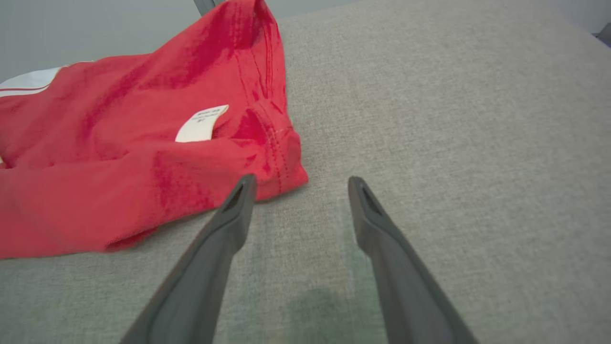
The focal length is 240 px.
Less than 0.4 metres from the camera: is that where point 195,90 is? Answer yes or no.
Yes.
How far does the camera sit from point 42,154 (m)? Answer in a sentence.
The range from the camera to point 42,154 is 0.179 metres.
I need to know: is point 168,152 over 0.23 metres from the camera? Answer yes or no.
No.
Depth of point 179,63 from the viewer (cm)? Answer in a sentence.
The estimated depth of point 179,63 from the camera is 20.9 centimetres.
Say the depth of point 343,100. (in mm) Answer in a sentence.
In this image, the depth of point 343,100 is roughly 178 millimetres.
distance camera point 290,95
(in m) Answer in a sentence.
Measured from the camera, point 290,95 is 0.189 metres away.
